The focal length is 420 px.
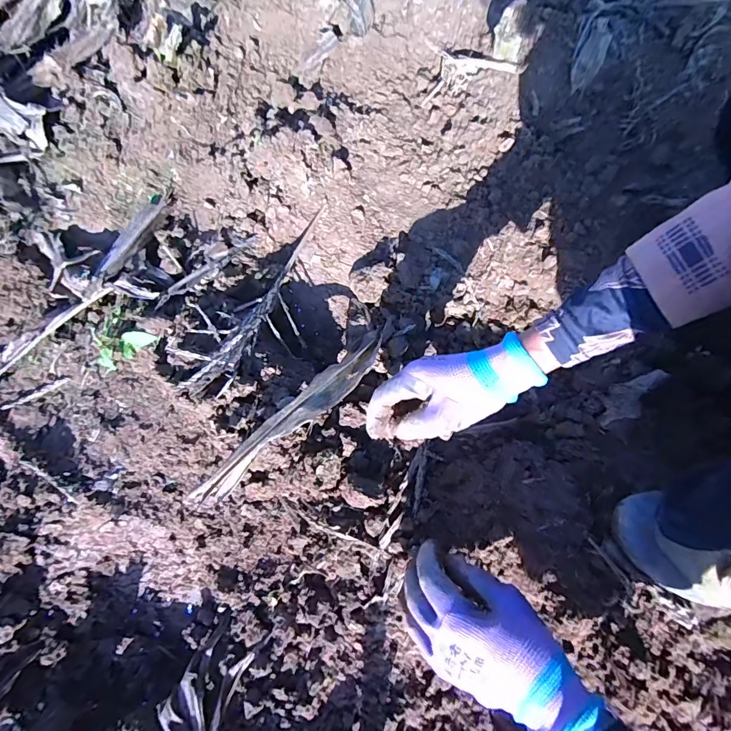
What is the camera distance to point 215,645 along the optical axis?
1.393ft

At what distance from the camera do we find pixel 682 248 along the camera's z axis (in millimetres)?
285

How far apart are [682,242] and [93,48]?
0.91 meters

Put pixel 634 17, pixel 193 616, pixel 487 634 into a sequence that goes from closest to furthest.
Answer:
pixel 487 634 → pixel 193 616 → pixel 634 17

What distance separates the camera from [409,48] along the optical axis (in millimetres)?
666

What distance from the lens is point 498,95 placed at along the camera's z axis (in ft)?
1.98

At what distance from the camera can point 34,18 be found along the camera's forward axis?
0.72 m

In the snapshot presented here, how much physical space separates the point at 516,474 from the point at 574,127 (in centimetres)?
51.5

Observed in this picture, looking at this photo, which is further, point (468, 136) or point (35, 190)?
point (35, 190)

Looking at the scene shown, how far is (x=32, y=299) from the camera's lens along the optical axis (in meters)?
0.59

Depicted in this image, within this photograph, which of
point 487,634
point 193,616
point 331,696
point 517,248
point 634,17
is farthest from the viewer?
point 634,17

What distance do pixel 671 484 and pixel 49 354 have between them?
752 millimetres

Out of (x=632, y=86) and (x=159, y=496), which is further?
(x=632, y=86)

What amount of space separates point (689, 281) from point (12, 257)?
0.80m

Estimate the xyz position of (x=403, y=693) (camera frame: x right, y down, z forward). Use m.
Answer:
(0.037, 0.321, 0.411)

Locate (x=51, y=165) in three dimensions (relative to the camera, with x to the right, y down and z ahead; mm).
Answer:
(-491, -313, 658)

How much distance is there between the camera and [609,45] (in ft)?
2.05

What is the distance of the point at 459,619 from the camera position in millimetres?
308

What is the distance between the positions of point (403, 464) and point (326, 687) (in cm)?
22.8

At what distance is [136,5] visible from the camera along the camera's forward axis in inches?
30.56

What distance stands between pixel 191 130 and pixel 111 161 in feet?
0.43

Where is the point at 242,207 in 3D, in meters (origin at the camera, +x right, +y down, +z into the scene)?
(-0.166, -0.215, 0.570)

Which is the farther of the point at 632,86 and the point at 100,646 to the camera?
the point at 632,86
